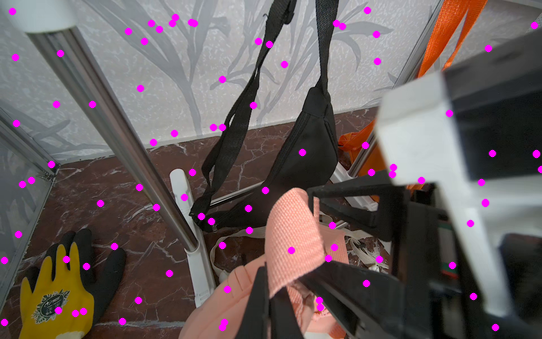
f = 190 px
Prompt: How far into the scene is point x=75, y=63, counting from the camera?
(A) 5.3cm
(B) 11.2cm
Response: (B)

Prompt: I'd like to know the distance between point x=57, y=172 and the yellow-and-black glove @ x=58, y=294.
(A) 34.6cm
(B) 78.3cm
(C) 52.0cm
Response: (A)

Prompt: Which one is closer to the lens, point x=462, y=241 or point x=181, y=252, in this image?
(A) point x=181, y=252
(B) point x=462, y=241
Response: (B)

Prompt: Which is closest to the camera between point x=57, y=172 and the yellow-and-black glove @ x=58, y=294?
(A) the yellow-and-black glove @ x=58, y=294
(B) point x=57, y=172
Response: (A)

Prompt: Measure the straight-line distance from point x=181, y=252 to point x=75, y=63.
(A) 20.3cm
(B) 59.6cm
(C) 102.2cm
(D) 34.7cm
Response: (D)

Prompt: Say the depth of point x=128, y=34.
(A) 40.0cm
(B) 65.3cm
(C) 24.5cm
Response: (A)

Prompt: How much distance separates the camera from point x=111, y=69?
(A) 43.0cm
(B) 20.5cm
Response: (A)

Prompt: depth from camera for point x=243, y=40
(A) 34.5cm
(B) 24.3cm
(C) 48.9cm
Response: (C)

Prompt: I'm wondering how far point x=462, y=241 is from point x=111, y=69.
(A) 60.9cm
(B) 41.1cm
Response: (A)

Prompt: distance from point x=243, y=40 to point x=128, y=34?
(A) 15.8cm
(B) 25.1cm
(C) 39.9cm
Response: (B)

